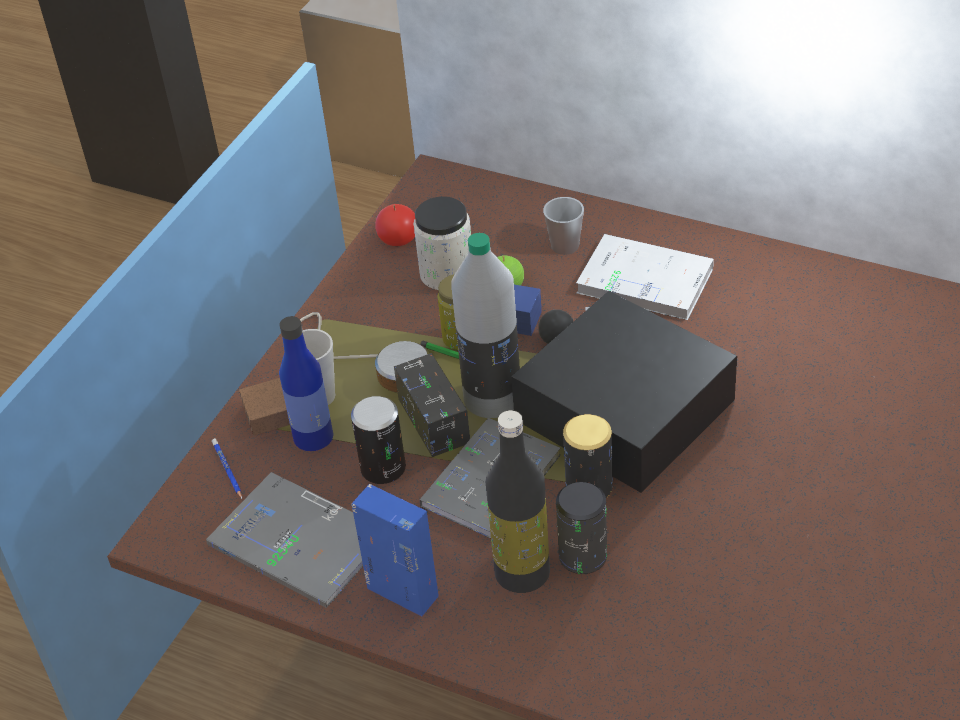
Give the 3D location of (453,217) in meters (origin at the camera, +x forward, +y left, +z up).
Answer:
(2.566, 0.042, 0.224)

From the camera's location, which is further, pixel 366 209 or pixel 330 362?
pixel 366 209

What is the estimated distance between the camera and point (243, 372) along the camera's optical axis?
2.944 metres

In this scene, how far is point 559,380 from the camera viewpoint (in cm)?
234.9

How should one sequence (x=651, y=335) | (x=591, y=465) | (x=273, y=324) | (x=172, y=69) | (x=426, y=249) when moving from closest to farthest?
(x=591, y=465), (x=651, y=335), (x=426, y=249), (x=273, y=324), (x=172, y=69)

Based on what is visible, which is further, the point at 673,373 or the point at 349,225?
the point at 349,225

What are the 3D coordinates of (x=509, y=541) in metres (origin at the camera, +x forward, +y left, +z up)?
(2.127, -0.038, -0.236)

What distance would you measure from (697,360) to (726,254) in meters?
0.357

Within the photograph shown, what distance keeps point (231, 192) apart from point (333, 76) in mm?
1077

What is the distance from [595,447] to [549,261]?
21.24 inches

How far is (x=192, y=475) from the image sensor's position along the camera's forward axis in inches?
94.24

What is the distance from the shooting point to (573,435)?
87.86 inches

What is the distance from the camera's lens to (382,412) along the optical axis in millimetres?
2289

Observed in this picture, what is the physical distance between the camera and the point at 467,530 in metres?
2.285

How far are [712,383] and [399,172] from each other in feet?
5.547

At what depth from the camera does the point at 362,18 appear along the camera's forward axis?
11.874ft

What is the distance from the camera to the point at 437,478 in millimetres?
2336
